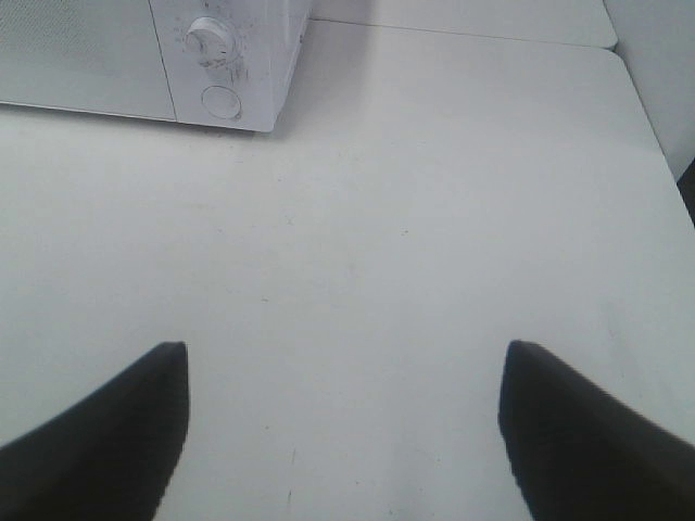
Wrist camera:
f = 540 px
**Identify the one closer to the camera: the spot at pixel (147, 493) or the spot at pixel (151, 315). Tell me briefly.**
The spot at pixel (147, 493).

